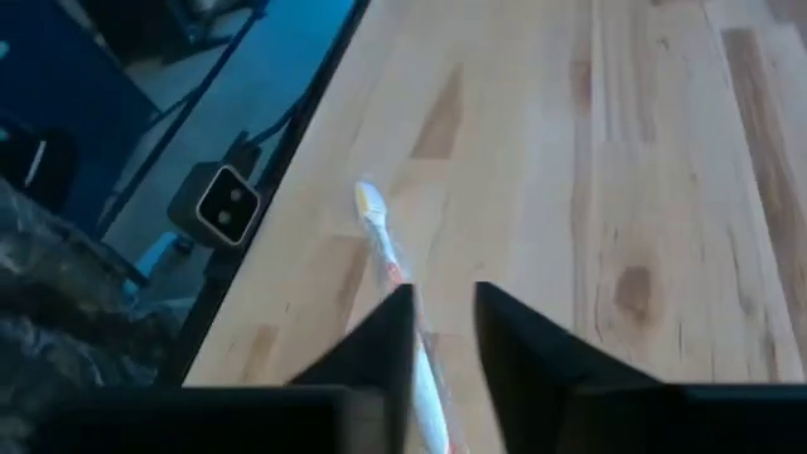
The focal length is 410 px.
Compared with the jaws, the orange handle near column 377, row 227 is off to the left.
